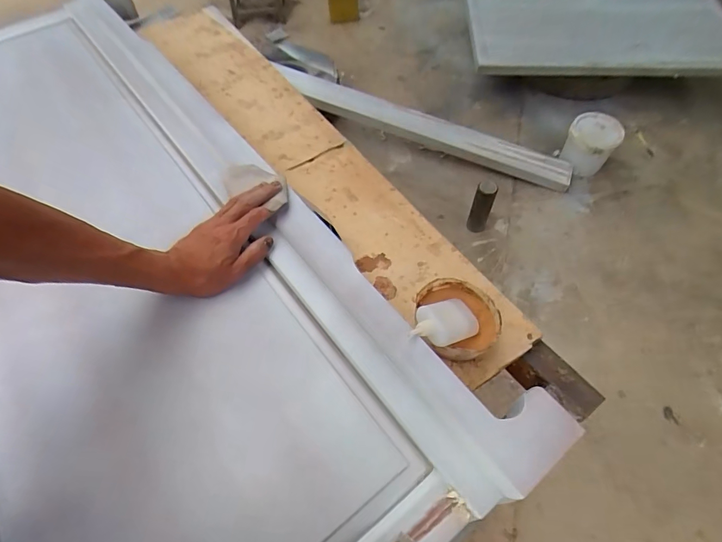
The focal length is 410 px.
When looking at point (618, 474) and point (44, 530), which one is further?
point (618, 474)

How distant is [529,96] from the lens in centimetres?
161.5

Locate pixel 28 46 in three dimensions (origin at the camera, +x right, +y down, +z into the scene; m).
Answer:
(-0.575, -0.388, 0.710)

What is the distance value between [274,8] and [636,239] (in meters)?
2.22

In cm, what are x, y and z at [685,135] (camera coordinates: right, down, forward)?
(126.5, -52.6, 159.8)

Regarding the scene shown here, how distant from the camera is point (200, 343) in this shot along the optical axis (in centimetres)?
46.7

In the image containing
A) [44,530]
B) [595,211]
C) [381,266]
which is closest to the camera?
[44,530]

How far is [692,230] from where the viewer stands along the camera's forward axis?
1.42m

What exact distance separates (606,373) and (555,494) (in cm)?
37.1

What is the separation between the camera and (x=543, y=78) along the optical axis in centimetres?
152.3

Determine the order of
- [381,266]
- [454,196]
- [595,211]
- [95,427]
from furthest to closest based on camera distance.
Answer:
[454,196] → [595,211] → [381,266] → [95,427]

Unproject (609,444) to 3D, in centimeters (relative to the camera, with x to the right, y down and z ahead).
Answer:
(66.5, 46.4, 109.9)

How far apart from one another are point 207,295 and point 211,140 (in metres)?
0.28

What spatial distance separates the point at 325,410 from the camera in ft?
1.39

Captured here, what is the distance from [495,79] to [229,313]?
1.54 meters

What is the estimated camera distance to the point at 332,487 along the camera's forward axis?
0.39 metres

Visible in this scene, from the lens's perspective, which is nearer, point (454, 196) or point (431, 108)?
point (454, 196)

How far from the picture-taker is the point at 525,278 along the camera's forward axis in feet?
4.51

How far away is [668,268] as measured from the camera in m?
1.36

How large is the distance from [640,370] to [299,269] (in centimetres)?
117.2

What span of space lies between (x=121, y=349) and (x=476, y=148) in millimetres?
1386

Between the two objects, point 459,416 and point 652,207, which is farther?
point 652,207

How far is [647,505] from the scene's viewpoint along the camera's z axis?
1.03 meters
